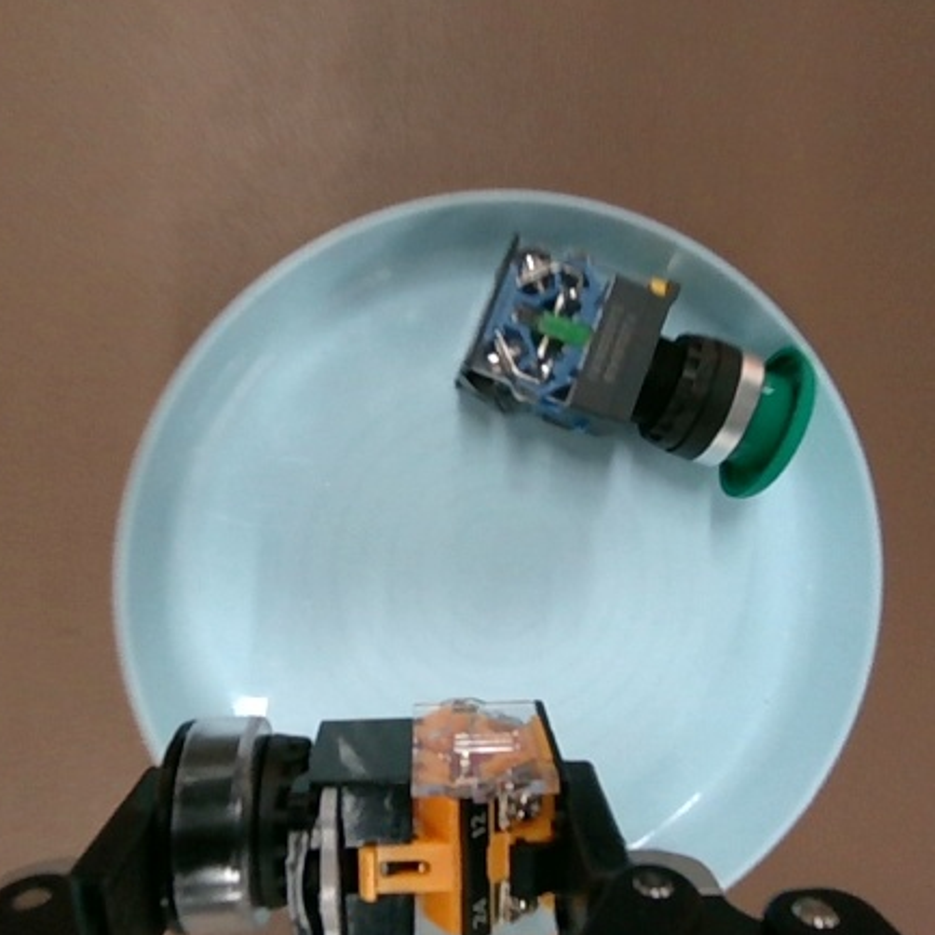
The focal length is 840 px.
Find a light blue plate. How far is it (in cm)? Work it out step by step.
Pixel: (353, 543)
Edges: (152, 423), (878, 596)
Apparent size = √((878 − 152)² + (596 − 423)²) = 746 px
Actual size ≈ 18.0 cm
Depth = focal length × actual size / apparent size = 840 × 18.0 / 746 = 20.3 cm
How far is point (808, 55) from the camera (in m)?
0.224
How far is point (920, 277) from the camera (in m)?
0.228
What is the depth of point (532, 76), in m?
0.217
